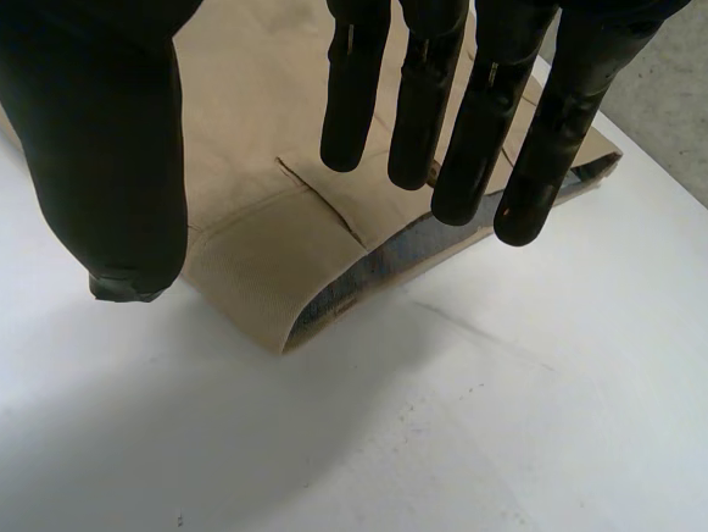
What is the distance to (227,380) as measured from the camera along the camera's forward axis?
0.487 feet

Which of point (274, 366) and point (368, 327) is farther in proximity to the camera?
point (368, 327)

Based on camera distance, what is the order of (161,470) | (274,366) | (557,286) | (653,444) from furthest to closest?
(557,286) → (653,444) → (274,366) → (161,470)

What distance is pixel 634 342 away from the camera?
0.277m

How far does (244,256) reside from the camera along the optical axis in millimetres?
157

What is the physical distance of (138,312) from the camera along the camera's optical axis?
14.8 cm

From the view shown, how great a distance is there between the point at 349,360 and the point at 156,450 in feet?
0.236

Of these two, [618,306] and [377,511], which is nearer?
[377,511]

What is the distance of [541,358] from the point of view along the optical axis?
0.751ft

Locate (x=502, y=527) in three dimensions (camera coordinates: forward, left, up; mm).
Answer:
(162, -51, -89)

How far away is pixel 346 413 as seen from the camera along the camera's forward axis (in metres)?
0.161

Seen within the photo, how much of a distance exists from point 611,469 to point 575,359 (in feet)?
0.178

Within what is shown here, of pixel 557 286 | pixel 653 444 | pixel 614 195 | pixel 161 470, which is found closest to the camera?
pixel 161 470

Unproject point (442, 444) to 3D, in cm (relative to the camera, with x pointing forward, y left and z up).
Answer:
(17.2, -3.2, -6.4)

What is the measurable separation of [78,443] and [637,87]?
666mm

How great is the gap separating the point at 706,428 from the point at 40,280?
31.6 centimetres

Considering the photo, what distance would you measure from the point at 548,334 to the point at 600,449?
0.058 meters

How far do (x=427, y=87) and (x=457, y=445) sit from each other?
12.3 centimetres

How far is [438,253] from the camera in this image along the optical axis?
237 millimetres

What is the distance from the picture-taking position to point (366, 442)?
0.158 m

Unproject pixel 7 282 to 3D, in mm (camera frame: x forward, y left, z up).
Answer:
(135, 98, -5)

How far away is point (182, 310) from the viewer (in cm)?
15.5

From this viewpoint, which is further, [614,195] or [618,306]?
[614,195]
